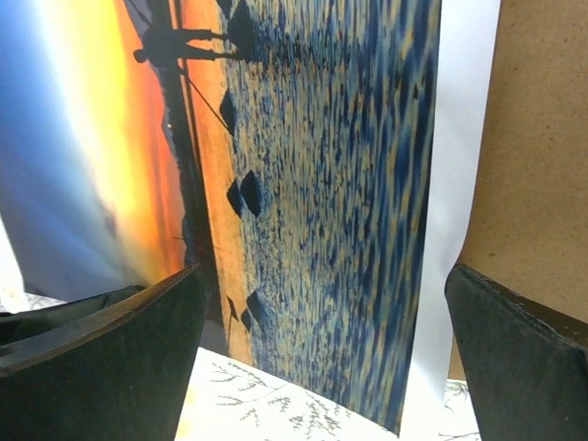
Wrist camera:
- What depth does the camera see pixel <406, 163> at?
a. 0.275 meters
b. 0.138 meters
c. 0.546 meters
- b.
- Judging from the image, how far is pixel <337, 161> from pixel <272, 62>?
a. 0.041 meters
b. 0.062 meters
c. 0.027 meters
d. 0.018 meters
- a.
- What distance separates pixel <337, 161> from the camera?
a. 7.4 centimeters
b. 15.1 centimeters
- b.
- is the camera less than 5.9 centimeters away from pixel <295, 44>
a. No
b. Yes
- a.
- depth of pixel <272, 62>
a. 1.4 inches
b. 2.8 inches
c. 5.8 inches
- c.
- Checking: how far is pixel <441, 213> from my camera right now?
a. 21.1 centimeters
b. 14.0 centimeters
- b.
